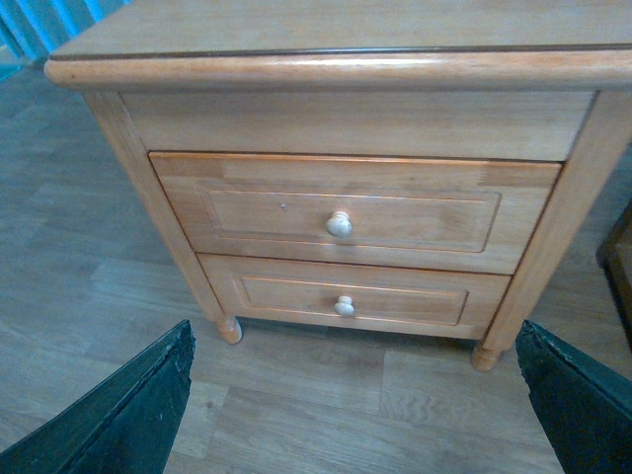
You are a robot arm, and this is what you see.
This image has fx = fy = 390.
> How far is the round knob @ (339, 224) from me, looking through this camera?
Around 37.7 cm
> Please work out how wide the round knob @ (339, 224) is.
Around 2.4 cm
